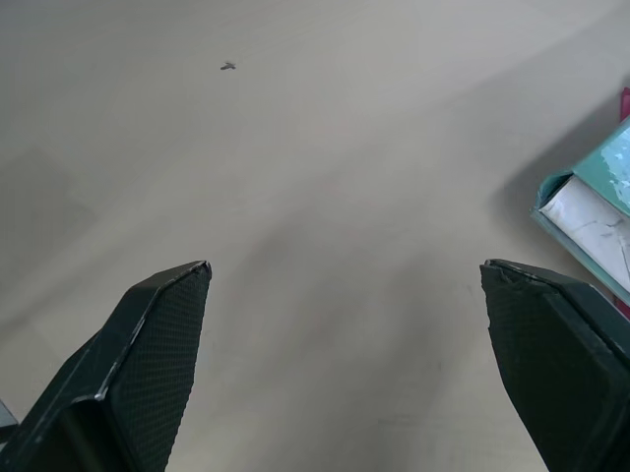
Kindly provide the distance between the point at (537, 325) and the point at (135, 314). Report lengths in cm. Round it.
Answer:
7 centimetres
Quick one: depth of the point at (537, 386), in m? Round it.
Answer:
0.07 metres
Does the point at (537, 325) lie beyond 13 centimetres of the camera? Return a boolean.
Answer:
false
